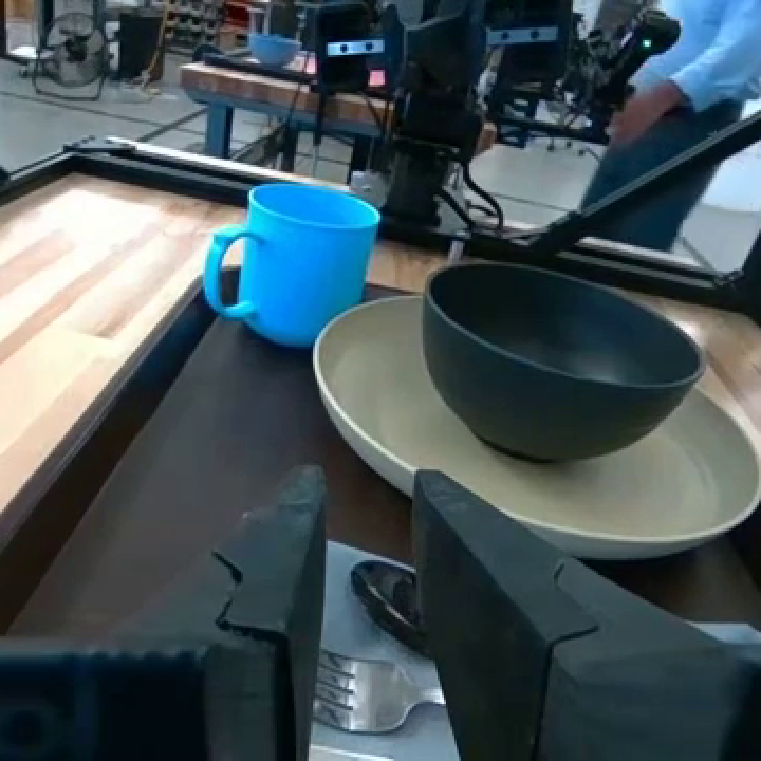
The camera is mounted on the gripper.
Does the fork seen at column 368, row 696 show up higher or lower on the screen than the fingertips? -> Lower.
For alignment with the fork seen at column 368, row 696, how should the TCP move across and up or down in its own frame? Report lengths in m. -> Right 0.01 metres; down 0.12 metres.
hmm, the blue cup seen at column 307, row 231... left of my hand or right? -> Left.
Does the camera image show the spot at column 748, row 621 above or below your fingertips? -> Below.
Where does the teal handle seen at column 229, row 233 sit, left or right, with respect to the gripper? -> Left.
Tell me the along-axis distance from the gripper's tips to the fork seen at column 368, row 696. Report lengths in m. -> Approximately 0.08 metres.
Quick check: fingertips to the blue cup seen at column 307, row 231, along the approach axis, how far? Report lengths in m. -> Approximately 0.32 metres.
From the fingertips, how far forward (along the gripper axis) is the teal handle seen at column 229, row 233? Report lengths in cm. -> Approximately 32 centimetres.
